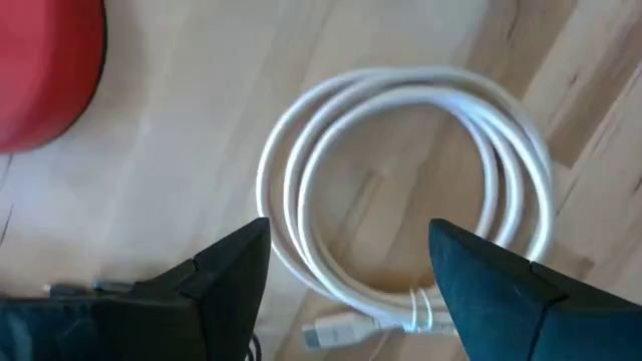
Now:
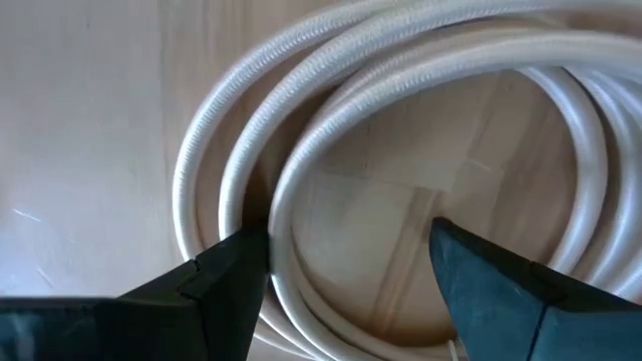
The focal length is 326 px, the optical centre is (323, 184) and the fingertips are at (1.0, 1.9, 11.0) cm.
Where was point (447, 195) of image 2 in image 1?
[384, 178]
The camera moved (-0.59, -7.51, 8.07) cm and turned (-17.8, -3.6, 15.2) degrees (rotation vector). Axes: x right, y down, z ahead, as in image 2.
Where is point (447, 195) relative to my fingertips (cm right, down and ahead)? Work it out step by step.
Same point in image 1: (384, 178)
Lens distortion: small
Corrected for the turn = (384, 178) rotated by (17.8, 3.6, -15.2) degrees = (392, 53)
Disparity in y = 53 − 195 = -142 px
Pixels from centre = 53 − 184 = -131 px
Depth = (focal length × move down − pixels from centre × move ahead) / disparity = (326 × (-7.51) − (-131) × 8.07) / (-142) = (-2448.26 − (-1057.17)) / (-142) = -1391.09 / (-142) = 9.8 cm
Right of the camera = (x − centre x) × depth / focal length = (447 − 323) × 9.8 / 326 = 3.7 cm
Down from the camera = (y − centre y) × depth / focal length = (195 − 184) × 9.8 / 326 = 0.3 cm
Offset = (right, down, depth) − fingertips = (3.7, 0.3, 9.8) − (1.0, 1.9, 11.0) = (2.7, -1.6, -1.2) cm
If I closed now, would that point be between the fingertips? no
